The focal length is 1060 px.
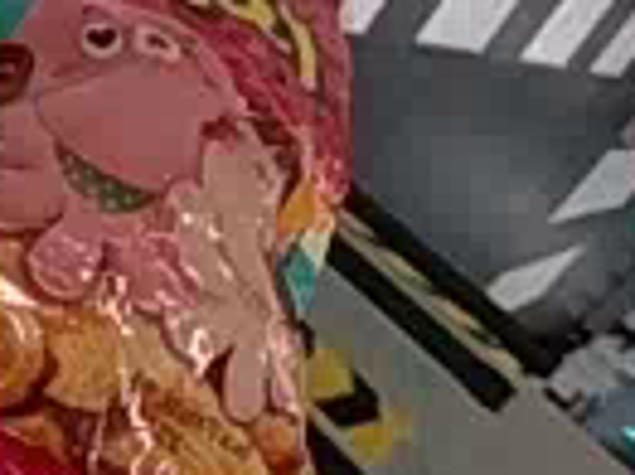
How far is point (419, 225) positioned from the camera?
454.8cm

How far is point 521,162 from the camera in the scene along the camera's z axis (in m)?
5.09

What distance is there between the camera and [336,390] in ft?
7.36

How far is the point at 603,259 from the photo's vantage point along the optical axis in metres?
10.00

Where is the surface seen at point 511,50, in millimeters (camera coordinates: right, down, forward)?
(626, -632, 3780)

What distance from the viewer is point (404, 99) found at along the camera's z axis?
333.4 cm

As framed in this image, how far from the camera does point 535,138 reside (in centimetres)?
493.6

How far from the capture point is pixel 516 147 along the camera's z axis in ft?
15.71

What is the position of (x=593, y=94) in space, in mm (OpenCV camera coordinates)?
(1205, -651, 5153)

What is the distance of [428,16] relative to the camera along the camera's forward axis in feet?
9.91

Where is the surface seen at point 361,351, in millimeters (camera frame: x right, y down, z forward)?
(83, 252, 2414)

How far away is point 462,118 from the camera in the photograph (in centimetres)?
392.4
